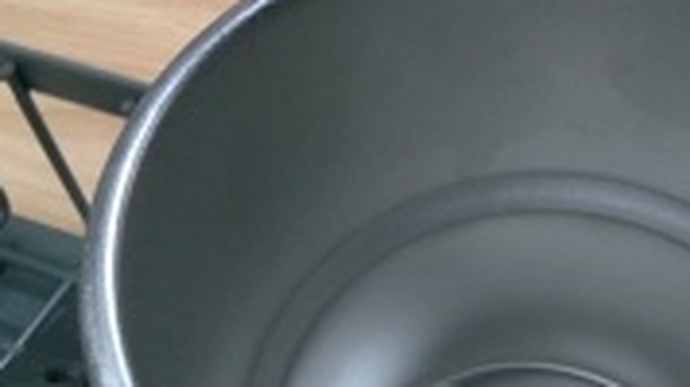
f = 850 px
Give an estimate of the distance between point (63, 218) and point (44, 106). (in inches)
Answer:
2.2
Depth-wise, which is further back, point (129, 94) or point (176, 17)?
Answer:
point (176, 17)
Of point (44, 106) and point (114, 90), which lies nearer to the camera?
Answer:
point (114, 90)
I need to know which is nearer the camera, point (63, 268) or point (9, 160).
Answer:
point (63, 268)
